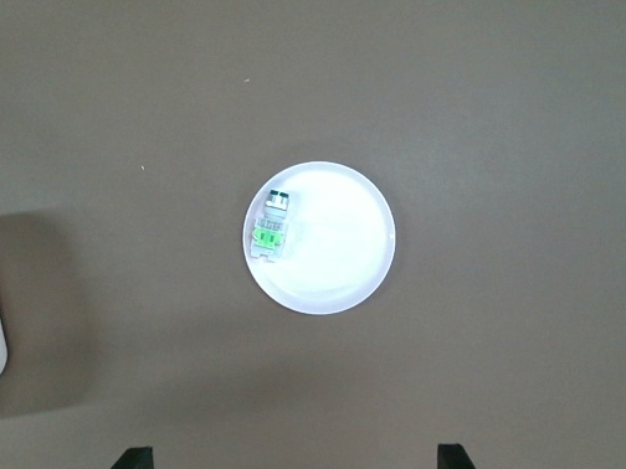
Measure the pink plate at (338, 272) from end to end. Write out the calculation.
True size ≈ 18.5 cm
Endpoints: (319, 161), (319, 314)
Apparent size = 314 - 161 = 153 px
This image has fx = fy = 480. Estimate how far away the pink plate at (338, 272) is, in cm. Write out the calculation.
Depth = focal length · true size / apparent size = 480 · 18.5 / 153 = 58.0 cm
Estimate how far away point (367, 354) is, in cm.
60.9
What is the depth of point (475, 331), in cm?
60.3
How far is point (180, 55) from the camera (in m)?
0.579
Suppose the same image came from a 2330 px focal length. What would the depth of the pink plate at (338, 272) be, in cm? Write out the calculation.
Depth = focal length · true size / apparent size = 2330 · 18.5 / 153 = 281.7 cm
